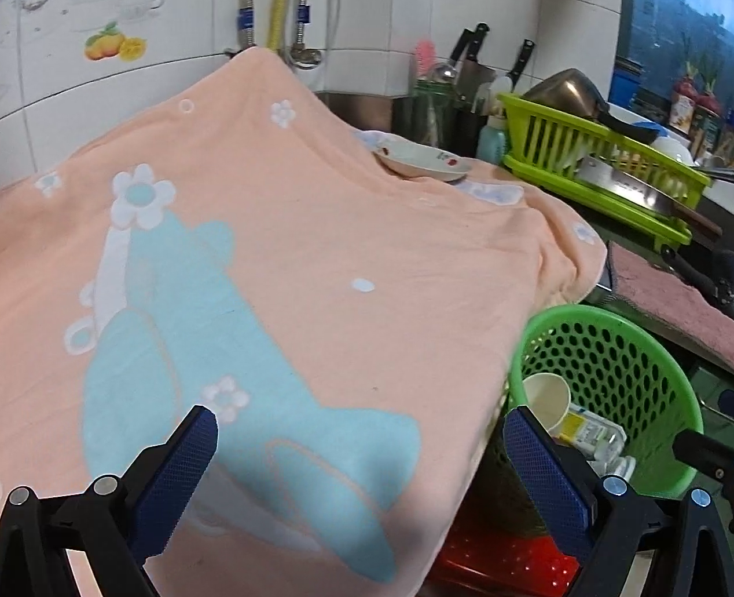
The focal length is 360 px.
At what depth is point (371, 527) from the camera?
17.1 cm

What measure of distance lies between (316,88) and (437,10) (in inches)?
15.49

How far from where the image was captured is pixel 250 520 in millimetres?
166

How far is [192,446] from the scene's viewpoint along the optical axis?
88 mm

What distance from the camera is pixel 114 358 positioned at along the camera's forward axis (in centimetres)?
24.4

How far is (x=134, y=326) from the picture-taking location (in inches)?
10.89

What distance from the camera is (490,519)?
0.408 metres

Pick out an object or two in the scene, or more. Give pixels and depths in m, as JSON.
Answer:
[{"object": "peach towel", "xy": [300, 283], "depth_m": 0.339}]

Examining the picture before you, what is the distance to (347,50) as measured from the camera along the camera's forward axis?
663mm

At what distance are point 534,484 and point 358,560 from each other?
125 millimetres

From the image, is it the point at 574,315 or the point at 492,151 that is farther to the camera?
the point at 492,151

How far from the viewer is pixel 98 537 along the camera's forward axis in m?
0.043

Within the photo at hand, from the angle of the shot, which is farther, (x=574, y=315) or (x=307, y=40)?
(x=307, y=40)

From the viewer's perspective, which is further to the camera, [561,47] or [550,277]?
[561,47]

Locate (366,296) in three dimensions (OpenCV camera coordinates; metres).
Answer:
(0.000, -0.002, 0.329)

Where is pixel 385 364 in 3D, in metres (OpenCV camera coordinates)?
(0.014, 0.050, 0.267)

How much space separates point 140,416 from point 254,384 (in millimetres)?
91

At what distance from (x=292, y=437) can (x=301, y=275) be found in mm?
176
